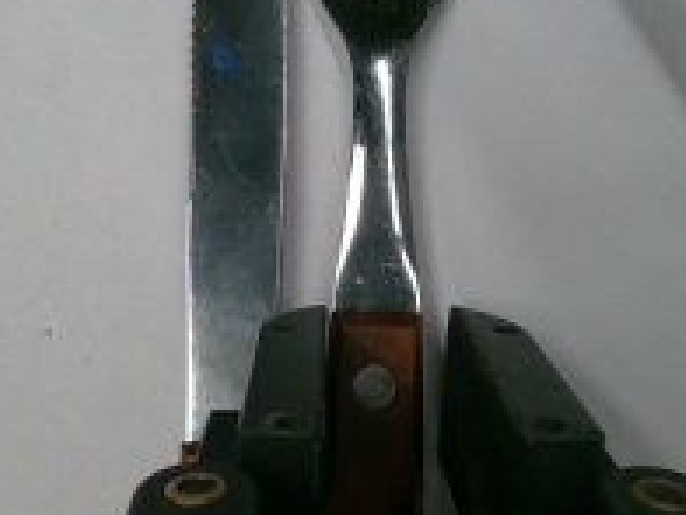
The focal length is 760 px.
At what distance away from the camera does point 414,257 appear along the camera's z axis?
10.8 centimetres

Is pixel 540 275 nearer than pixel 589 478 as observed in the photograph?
No

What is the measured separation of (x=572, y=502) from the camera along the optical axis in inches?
2.69

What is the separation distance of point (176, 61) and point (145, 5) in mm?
11

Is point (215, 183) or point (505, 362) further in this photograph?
point (215, 183)

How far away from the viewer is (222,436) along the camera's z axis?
82mm

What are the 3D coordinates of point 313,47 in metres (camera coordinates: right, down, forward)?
(-0.005, -0.033, 0.122)

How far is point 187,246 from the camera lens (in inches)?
4.57

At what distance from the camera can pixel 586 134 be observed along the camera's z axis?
116 mm

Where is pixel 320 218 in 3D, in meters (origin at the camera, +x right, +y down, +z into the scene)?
(-0.004, -0.006, 0.116)

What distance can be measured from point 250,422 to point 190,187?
2.16 inches

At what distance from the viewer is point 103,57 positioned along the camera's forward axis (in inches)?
4.86

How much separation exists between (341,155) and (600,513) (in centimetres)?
6.8

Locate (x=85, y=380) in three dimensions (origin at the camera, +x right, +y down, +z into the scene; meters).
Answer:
(-0.039, 0.019, 0.113)

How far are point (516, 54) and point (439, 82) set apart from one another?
0.012 metres

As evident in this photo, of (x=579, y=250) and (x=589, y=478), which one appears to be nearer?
(x=589, y=478)

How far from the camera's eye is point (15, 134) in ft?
0.400

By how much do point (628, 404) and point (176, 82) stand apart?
8.4 cm

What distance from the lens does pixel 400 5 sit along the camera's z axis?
0.120 meters

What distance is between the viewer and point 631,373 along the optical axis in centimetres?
10.9
